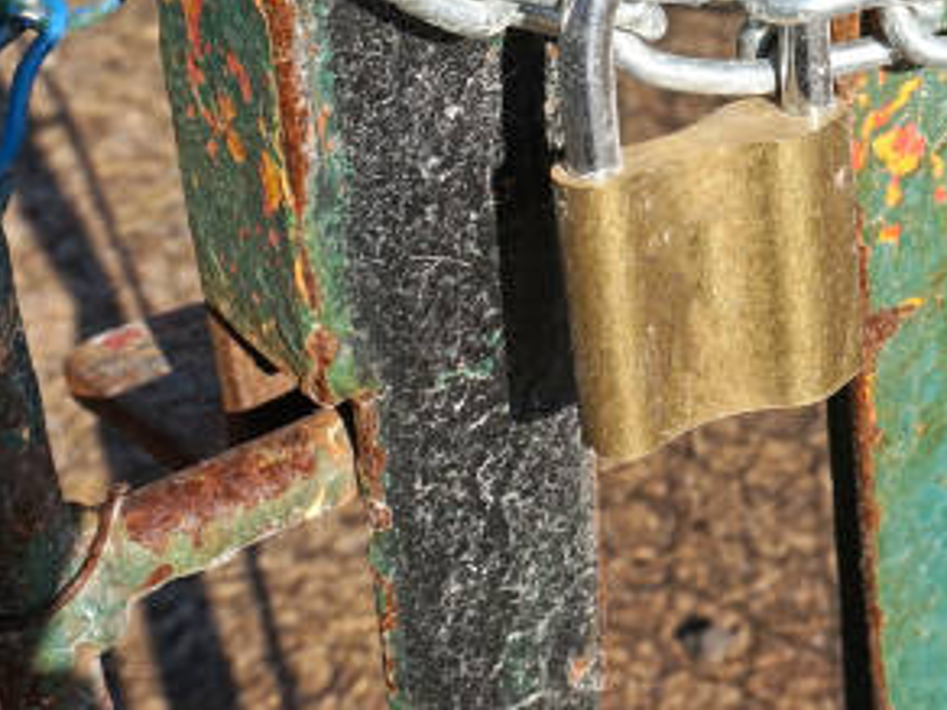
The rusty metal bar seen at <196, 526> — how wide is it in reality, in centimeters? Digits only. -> 1.7
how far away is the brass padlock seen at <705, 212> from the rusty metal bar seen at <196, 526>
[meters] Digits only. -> 0.103
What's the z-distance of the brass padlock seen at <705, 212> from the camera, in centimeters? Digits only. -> 51.2
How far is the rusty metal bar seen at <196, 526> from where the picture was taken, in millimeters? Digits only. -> 515
